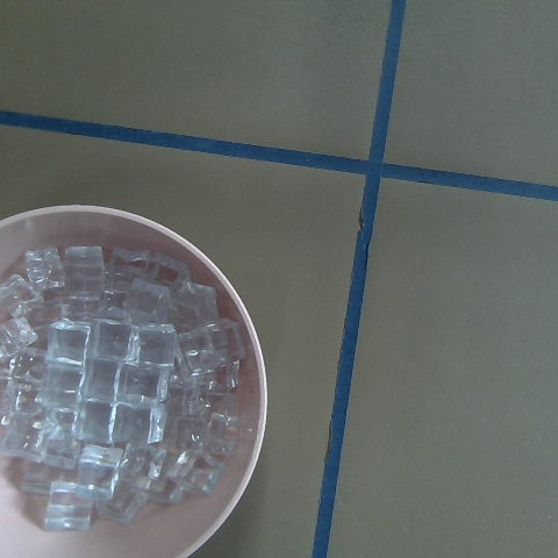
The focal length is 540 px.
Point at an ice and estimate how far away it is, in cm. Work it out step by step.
Pixel: (68, 508)
Edges: (66, 530), (73, 483)
Apparent size = √((73 - 66)² + (530 - 483)²) = 48 px
Actual size ≈ 2.7 cm
Distance from the camera = focal length · actual size / apparent size = 540 · 2.7 / 48 = 30.4 cm
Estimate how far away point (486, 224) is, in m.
0.379
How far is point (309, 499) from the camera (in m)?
0.373
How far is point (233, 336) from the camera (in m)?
0.326
